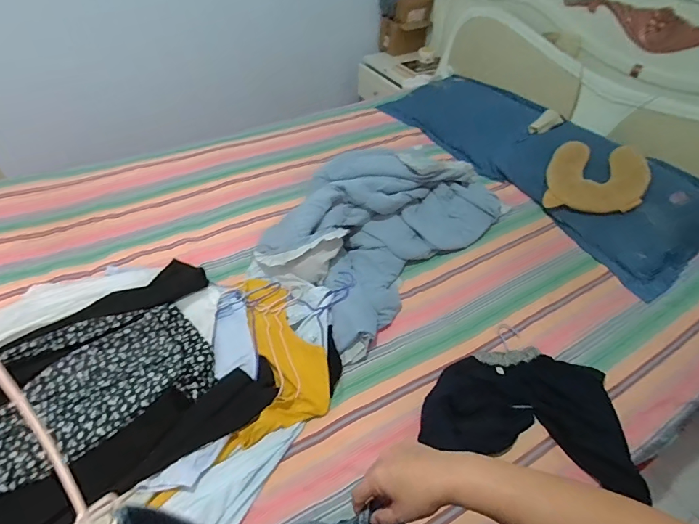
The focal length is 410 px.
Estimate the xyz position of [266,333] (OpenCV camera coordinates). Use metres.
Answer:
(-0.207, 0.179, 1.034)

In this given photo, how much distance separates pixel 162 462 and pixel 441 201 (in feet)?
3.476

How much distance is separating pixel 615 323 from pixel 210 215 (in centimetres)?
135.7

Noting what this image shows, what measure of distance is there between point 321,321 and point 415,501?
655 millimetres

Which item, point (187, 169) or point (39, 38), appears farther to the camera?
point (39, 38)

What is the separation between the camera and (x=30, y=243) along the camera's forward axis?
4.413 feet

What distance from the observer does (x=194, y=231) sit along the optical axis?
4.426 feet

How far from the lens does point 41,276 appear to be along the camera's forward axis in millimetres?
1220

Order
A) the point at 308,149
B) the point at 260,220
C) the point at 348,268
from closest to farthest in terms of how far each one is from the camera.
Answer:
the point at 348,268, the point at 260,220, the point at 308,149

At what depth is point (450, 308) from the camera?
3.737 ft

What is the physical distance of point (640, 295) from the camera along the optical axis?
1274 millimetres

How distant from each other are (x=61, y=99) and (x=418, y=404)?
2.267m

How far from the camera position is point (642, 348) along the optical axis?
1.186 metres

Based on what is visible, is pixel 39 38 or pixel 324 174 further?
pixel 39 38

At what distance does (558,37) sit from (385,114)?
937 millimetres

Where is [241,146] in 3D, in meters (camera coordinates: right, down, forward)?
(-0.473, -0.510, 1.820)

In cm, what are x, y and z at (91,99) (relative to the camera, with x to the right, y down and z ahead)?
(-132.8, -84.3, 217.2)

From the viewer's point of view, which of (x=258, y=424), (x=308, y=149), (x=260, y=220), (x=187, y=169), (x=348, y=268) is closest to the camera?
(x=258, y=424)

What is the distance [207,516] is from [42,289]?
75.4 centimetres

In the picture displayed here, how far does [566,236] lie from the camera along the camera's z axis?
1501mm

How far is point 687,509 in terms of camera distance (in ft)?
4.465

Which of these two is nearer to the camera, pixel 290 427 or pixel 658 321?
pixel 290 427

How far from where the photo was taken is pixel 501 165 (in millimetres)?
1872
